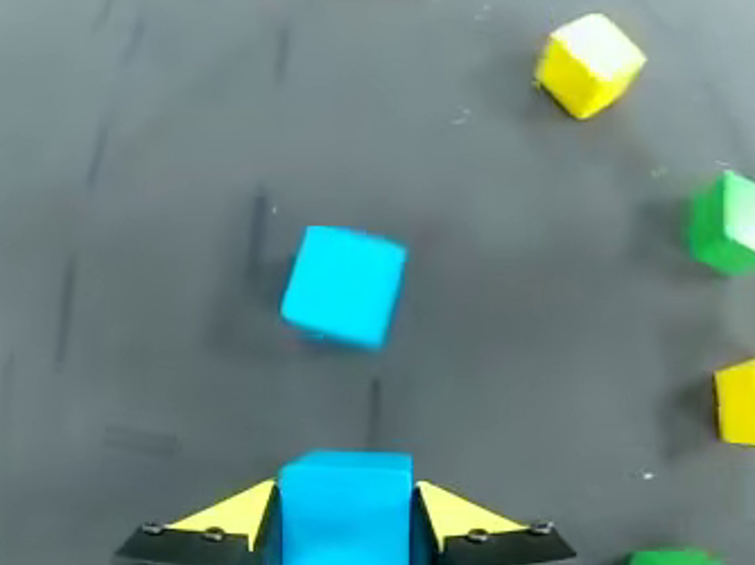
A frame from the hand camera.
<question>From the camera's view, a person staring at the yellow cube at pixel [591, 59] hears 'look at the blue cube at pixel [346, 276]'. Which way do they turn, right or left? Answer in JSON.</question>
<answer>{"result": "left"}</answer>
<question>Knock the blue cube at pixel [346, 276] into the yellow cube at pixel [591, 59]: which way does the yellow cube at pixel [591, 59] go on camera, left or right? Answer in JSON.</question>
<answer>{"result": "right"}</answer>
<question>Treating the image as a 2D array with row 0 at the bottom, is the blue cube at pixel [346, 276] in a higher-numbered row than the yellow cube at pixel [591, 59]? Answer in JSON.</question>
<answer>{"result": "no"}</answer>
